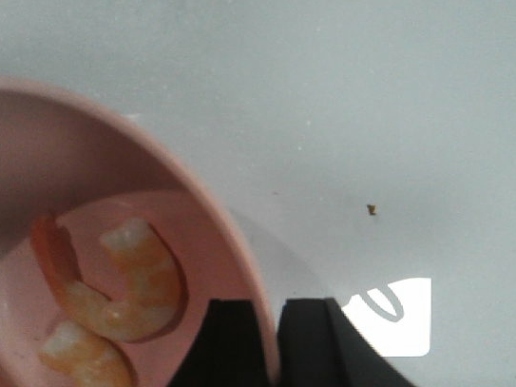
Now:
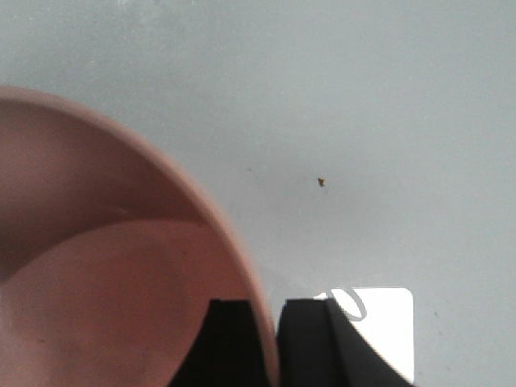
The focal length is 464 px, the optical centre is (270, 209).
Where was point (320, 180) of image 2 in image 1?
[370, 207]
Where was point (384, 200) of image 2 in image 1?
[455, 232]
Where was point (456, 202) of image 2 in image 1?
out of view
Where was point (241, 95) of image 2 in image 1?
[267, 94]
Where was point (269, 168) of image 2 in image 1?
[303, 191]
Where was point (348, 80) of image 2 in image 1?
[410, 71]
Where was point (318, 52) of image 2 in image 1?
[371, 33]
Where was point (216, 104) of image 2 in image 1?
[232, 106]
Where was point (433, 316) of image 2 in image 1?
[514, 380]
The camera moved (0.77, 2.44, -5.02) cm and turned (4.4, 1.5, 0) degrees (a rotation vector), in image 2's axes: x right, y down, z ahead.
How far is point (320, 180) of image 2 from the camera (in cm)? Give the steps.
Same point in image 1: (370, 207)
Lens distortion: small
Without the rotation = (370, 207) rotated by (-4.4, -1.5, 0) degrees = (358, 243)
Disparity in y = 243 - 180 = 63 px
Pixels from centre = 243 - 209 = 34 px
Depth = (focal length * move down - pixels from centre * move ahead) / disparity = (464 * 2.44 - 34 * (-5.02)) / 63 = (1132.16 - (-170.68)) / 63 = 1302.84 / 63 = 20.7 cm
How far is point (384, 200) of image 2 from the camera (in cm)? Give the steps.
Same point in image 1: (455, 232)
Lens distortion: small
Without the rotation = (455, 232) rotated by (-4.4, -1.5, 0) degrees = (442, 268)
Disparity in y = 268 - 200 = 68 px
Pixels from centre = 268 - 209 = 59 px
Depth = (focal length * move down - pixels from centre * move ahead) / disparity = (464 * 2.44 - 59 * (-5.02)) / 68 = (1132.16 - (-296.18)) / 68 = 1428.34 / 68 = 21.0 cm
